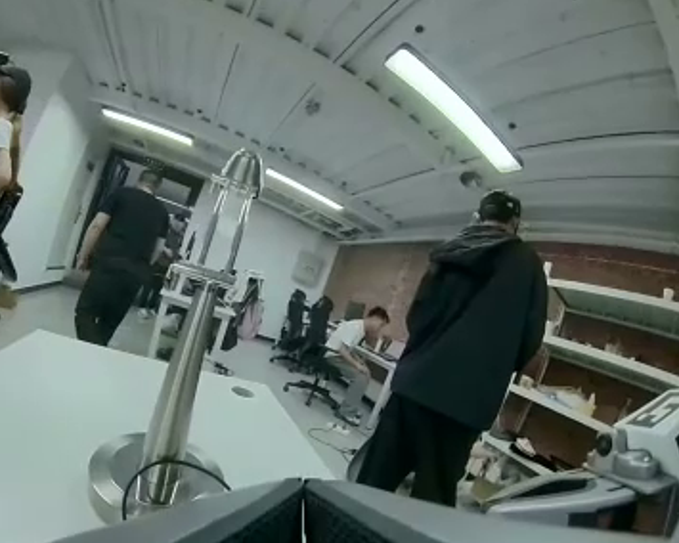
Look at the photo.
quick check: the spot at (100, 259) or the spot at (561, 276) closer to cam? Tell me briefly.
The spot at (100, 259), it seems.
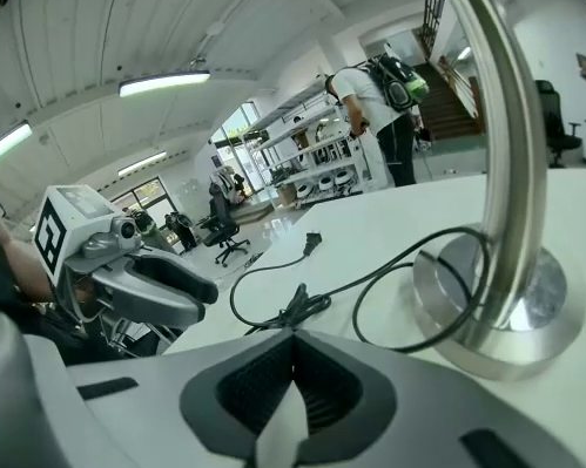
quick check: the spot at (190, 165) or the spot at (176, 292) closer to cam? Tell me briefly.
The spot at (176, 292), it seems.
